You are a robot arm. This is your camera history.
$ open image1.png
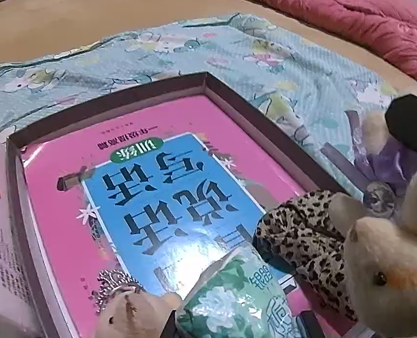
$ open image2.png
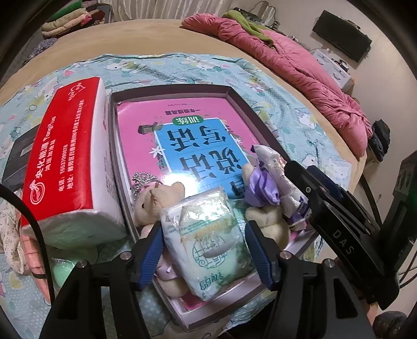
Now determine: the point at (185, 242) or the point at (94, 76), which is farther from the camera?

point at (94, 76)

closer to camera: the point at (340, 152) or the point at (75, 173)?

point at (75, 173)

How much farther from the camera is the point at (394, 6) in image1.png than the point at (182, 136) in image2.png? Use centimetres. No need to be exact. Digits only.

40

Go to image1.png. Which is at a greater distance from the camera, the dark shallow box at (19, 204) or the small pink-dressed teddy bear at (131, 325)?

dark shallow box

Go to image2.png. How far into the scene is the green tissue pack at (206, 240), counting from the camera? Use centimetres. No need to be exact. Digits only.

10

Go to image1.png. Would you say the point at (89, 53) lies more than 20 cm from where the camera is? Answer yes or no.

yes

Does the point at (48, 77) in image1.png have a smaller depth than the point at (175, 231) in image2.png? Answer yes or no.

no

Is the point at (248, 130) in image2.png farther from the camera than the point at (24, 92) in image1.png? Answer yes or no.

no

